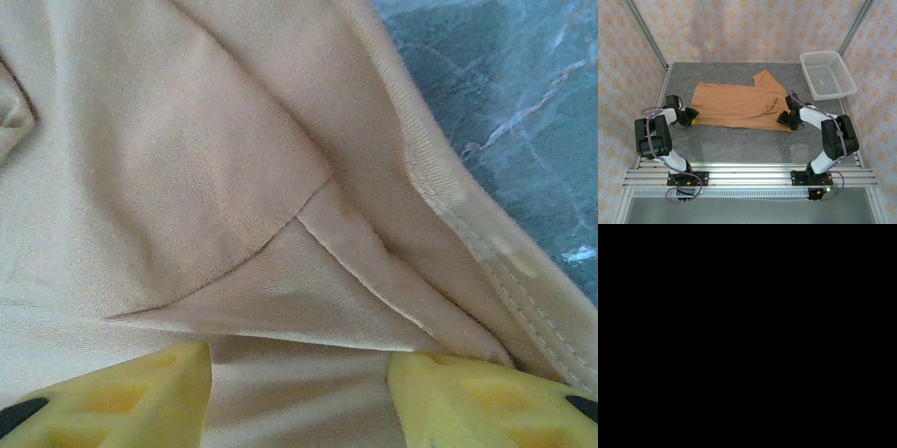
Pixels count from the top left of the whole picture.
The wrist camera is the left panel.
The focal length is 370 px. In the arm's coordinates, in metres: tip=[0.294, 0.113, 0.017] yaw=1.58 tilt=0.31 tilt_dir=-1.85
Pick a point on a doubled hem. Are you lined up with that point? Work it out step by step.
Doubled hem: at (467, 234)
Going straight down, the gripper lands at: (304, 358)
Gap right in the picture: about 0.033 m
Gap up in the picture: about 0.038 m
Picture right, in the arm's axes = (cos(yaw), sin(yaw)) = (cos(1.58), sin(1.58)) = (-0.009, 1.000)
Picture up, in the arm's axes = (-sin(yaw), cos(yaw)) = (-1.000, -0.009)
Move = gap right * picture right + gap up * picture up = 0.033 * (-0.009, 1.000) + 0.038 * (-1.000, -0.009) = (-0.038, 0.033) m
New position = tip + move = (0.294, 0.113) + (-0.038, 0.033) = (0.256, 0.146) m
Distance to move = sqrt((-0.038)^2 + 0.033^2) = 0.050 m
Lined up (within 0.02 m)? 0.050 >= 0.02, so no
